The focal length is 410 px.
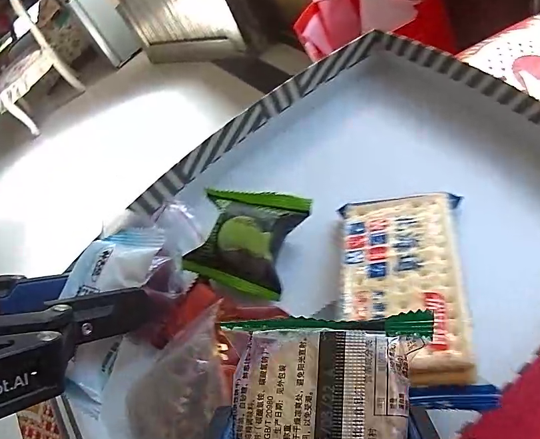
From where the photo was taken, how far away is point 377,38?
0.944 ft

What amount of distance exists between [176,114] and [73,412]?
1757mm

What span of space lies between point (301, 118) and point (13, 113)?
268.9 cm

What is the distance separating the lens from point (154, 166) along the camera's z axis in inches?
65.43

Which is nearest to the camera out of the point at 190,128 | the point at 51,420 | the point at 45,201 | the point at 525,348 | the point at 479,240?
the point at 525,348

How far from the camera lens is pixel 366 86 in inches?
11.66

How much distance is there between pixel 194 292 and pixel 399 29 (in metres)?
0.40

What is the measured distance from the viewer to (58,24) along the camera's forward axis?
8.038ft

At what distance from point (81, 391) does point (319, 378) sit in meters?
0.11

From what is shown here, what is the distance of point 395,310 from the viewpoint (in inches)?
6.27

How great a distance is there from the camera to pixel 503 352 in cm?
16.3

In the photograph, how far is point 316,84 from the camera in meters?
0.29

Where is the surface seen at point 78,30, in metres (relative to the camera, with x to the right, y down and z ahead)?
(-1.402, -1.459, 2.570)

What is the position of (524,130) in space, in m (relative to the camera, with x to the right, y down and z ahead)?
(0.153, -0.064, 0.216)

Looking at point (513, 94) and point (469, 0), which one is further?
point (469, 0)

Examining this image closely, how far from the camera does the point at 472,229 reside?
205 millimetres

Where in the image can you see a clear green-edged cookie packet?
(324, 414)

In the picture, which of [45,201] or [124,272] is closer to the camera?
[124,272]
